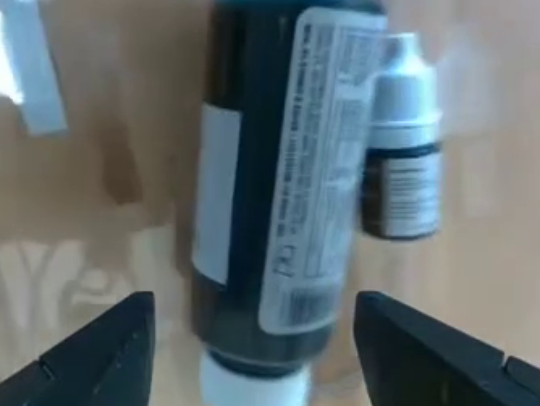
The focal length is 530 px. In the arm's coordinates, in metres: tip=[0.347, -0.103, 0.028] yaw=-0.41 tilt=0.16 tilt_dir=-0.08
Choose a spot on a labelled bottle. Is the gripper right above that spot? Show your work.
Labelled bottle: at (293, 38)
Spot straight below the gripper: (268, 321)
Gap right in the picture ≈ 0.002 m
Gap up in the picture ≈ 0.055 m
Picture right, in the arm's axes = (cos(yaw), sin(yaw)) = (cos(-0.41), sin(-0.41)) = (0.917, -0.399)
Picture up, in the arm's axes = (-sin(yaw), cos(yaw)) = (0.399, 0.917)
Move = gap right · picture right + gap up · picture up = 0.002 · (0.917, -0.399) + 0.055 · (0.399, 0.917) = (0.024, 0.050) m
New position = tip + move = (0.347, -0.103) + (0.024, 0.050) = (0.371, -0.053) m
Length of the move = √(0.024² + 0.050²) = 0.055 m
Lined up (within 0.02 m)? 0.055 ≥ 0.02, so no
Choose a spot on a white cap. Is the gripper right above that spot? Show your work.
White cap: at (254, 401)
Spot straight below the gripper: (268, 321)
Gap right in the picture ≈ -0.002 m
Gap up in the picture ≈ -0.021 m
Picture right, in the arm's axes = (cos(yaw), sin(yaw)) = (cos(-0.41), sin(-0.41)) = (0.917, -0.399)
Picture up, in the arm's axes = (-sin(yaw), cos(yaw)) = (0.399, 0.917)
Move = gap right · picture right + gap up · picture up = -0.002 · (0.917, -0.399) + (-0.021) · (0.399, 0.917) = (-0.010, -0.018) m
New position = tip + move = (0.347, -0.103) + (-0.010, -0.018) = (0.337, -0.121) m
Length of the move = √((-0.010)² + (-0.018)²) = 0.021 m
Lined up (within 0.02 m)? 0.021 ≥ 0.02, so no
